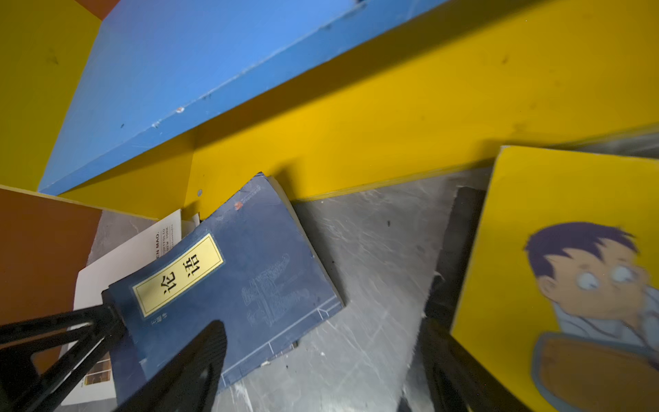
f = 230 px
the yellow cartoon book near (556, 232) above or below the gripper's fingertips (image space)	Above.
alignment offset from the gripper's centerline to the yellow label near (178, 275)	Move 6 inches left and 3 inches down.
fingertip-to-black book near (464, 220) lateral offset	Right by 4 inches.
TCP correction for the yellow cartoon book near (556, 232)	Right by 5 inches, then up by 1 inch.
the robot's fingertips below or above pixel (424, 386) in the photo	Above.
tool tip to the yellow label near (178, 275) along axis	5 inches.
